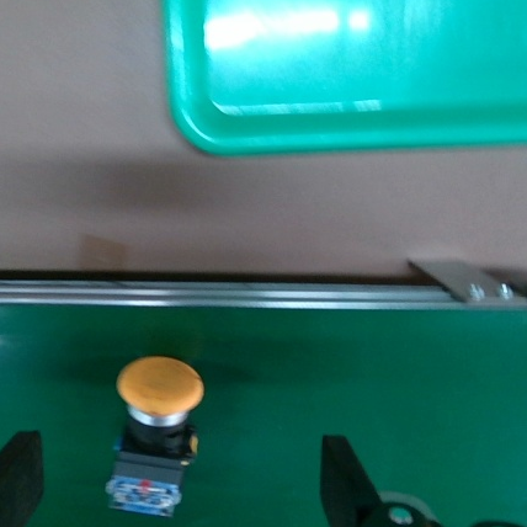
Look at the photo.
the yellow button at (160, 386) - width (inches) = 1.6
the yellow button at (160, 386) depth (inches) = 8.9
